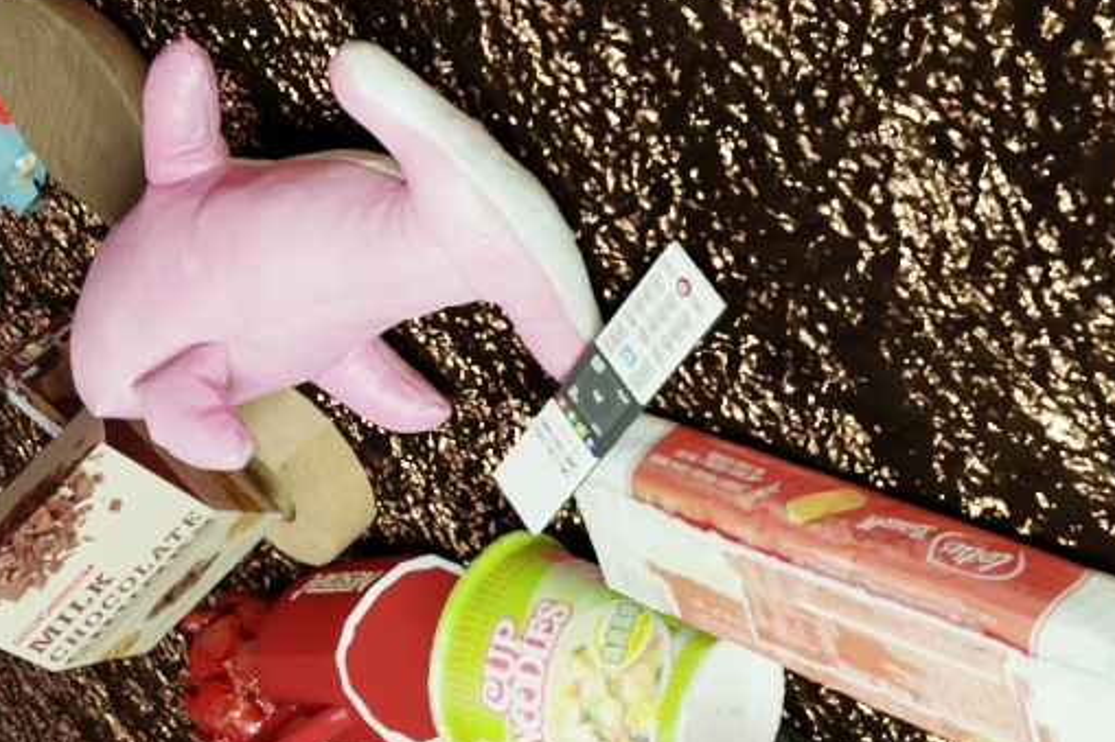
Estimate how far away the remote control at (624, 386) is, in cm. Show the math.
Edges: (701, 271), (512, 505)
Actual size across the line of sight ≈ 10.1 cm
Size in pixels = √((701 - 512)² + (505 - 271)²) = 301 px
Focal length ≈ 2010 px
Depth = focal length × actual size / size in pixels = 2010 × 10.1 / 301 = 67.4 cm
